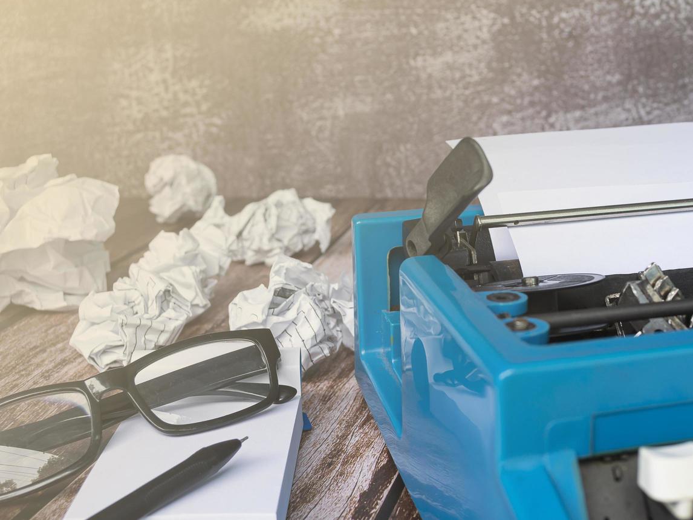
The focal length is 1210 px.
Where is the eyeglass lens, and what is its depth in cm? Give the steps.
Location: (204, 382)
Endpoints: (140, 395), (266, 368)
Size in the image = sqrt((266 - 140)**2 + (395 - 368)**2) = 129 px
Physical size ~ 4.3 cm
Distance = focal length * physical size / size in the image = 1210 * 4.3 / 129 = 40.3 cm
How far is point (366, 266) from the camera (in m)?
0.419
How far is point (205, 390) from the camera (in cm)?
40.0
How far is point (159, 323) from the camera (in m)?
0.483
